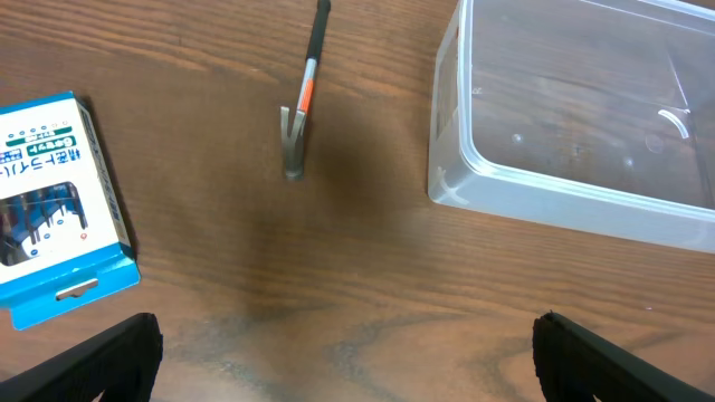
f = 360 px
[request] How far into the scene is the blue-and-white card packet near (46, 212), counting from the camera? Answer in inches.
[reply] 9.4 in
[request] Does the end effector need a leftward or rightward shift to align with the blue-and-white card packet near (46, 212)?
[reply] Left
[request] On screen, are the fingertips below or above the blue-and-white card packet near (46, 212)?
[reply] Below
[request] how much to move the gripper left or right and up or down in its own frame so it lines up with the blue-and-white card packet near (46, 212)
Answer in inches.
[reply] Left by 8.2 in and down by 1.5 in
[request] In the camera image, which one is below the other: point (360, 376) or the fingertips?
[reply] Point (360, 376)
